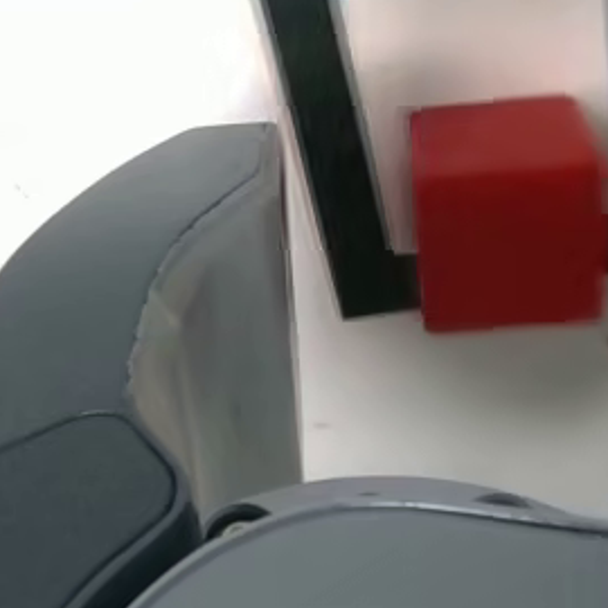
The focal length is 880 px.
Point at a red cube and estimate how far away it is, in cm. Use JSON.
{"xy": [510, 174], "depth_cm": 18.3}
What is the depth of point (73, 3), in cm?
21.3
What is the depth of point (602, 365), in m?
0.246
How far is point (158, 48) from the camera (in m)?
0.216
